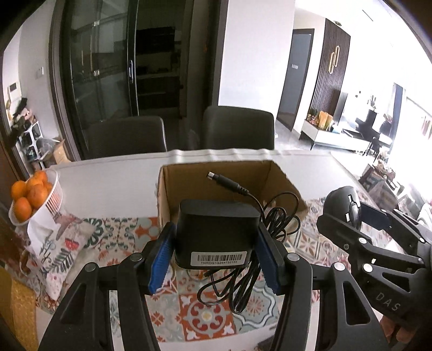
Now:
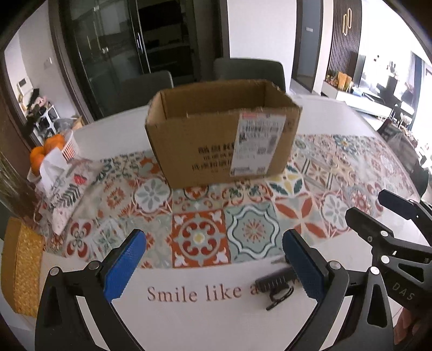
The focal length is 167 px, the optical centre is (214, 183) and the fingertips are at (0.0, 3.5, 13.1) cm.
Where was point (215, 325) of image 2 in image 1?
out of view
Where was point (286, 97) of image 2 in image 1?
[288, 181]
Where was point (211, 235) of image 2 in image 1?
[217, 313]
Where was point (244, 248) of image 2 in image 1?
[247, 321]
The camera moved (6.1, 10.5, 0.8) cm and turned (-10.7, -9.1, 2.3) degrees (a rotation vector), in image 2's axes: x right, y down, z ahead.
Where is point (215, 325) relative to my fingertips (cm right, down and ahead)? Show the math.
Same point in image 1: out of view, so can't triangulate
Depth ≈ 17.8 cm
Right of the camera ≈ 0.1 cm
Down from the camera ≈ 20.8 cm
From the fingertips = (right, down, depth) - fingertips = (0.1, 20.8, 17.8) - (0.0, 3.5, 13.1) = (0.1, 17.3, 4.7) cm
If I closed now, would that point be between the fingertips? no
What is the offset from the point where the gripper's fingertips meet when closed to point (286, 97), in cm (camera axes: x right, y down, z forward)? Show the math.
Same point in image 1: (288, 181)
Lens distortion: too large to triangulate
Depth ≈ 24.4 cm
Right of the camera ≈ 12.7 cm
Down from the camera ≈ -15.1 cm
From the fingertips = (right, down, depth) - fingertips = (12.7, -15.1, 24.4) - (0.0, 3.5, 13.1) = (12.7, -18.6, 11.3) cm
If I closed now, would that point be between the fingertips? no
